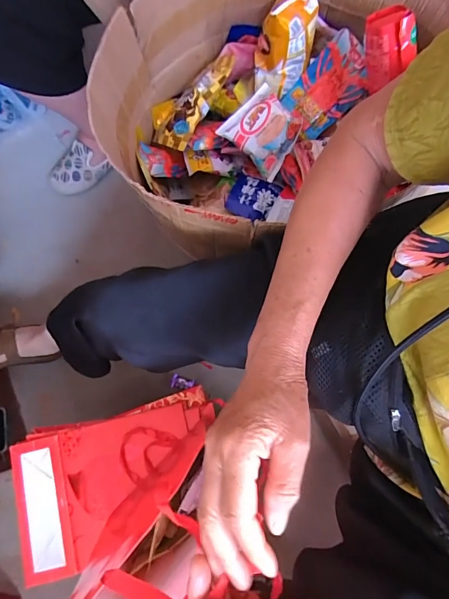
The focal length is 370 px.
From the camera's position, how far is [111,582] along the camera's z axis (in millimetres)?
280

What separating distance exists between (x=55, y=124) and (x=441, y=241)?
966mm

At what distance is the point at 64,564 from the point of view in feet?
1.681

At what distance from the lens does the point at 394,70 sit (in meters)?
0.551

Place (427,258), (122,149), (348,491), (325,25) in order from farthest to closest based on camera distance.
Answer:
(325,25), (122,149), (348,491), (427,258)

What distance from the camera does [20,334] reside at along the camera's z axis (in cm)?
68.5

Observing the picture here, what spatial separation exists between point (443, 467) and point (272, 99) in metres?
0.572

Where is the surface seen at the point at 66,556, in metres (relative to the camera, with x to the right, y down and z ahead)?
(-0.219, 0.357, 0.516)

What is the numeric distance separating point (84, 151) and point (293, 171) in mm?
498

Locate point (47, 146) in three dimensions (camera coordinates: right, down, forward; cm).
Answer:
(-44.5, -38.6, 93.6)

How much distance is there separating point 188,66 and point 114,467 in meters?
0.704

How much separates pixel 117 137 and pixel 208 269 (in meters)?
0.311

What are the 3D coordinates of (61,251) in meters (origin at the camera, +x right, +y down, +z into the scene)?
(-0.372, -0.110, 0.852)

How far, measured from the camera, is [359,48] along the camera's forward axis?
0.615 m

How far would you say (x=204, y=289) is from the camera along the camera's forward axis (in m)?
0.384

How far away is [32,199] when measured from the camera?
3.089 feet

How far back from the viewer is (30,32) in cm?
56.8

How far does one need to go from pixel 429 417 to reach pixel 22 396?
27.81 inches

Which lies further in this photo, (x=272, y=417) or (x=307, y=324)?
(x=307, y=324)

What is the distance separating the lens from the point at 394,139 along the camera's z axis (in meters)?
0.276

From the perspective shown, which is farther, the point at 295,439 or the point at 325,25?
the point at 325,25

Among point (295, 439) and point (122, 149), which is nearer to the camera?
point (295, 439)

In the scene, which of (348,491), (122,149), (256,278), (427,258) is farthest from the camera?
(122,149)
